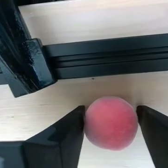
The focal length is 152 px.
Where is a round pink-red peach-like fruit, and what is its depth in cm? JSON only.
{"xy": [111, 122], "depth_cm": 8.6}
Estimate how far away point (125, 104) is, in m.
0.09
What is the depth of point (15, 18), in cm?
7.5
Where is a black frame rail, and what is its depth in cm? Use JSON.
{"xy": [133, 44], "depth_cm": 9.0}
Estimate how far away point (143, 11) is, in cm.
8.9
